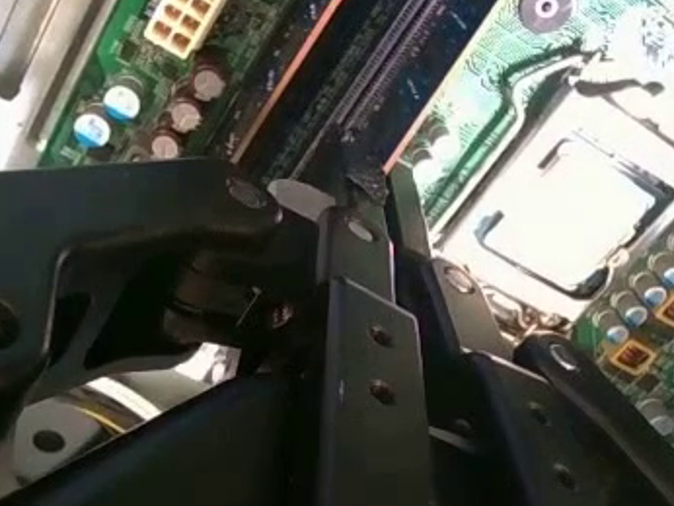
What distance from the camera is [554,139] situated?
0.182 m

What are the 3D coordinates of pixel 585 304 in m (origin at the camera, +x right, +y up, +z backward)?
(0.067, -0.014, -0.207)

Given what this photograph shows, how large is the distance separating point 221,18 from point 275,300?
3.00 inches

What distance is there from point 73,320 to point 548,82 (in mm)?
127

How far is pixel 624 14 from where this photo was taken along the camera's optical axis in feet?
0.561

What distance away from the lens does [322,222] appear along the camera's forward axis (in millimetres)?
121

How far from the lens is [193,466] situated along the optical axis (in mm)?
72

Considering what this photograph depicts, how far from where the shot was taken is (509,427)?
0.089m

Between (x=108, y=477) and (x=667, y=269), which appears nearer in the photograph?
(x=108, y=477)

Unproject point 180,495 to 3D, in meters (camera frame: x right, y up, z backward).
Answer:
(-0.014, -0.021, -0.068)

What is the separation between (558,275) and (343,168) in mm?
86

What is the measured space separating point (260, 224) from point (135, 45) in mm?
82

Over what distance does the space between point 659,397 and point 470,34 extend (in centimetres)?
13.6

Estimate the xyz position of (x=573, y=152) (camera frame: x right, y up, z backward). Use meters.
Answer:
(0.057, 0.024, -0.184)

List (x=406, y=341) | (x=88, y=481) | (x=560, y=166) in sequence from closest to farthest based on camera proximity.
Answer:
(x=88, y=481), (x=406, y=341), (x=560, y=166)

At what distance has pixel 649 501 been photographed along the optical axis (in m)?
0.094

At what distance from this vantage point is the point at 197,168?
0.360ft

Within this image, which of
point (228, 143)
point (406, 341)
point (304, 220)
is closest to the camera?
point (406, 341)

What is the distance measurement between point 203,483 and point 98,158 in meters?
0.130

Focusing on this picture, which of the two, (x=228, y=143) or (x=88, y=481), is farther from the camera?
(x=228, y=143)

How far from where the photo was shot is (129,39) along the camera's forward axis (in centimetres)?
16.8

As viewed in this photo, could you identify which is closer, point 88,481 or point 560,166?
point 88,481

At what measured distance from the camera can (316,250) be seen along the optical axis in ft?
0.377
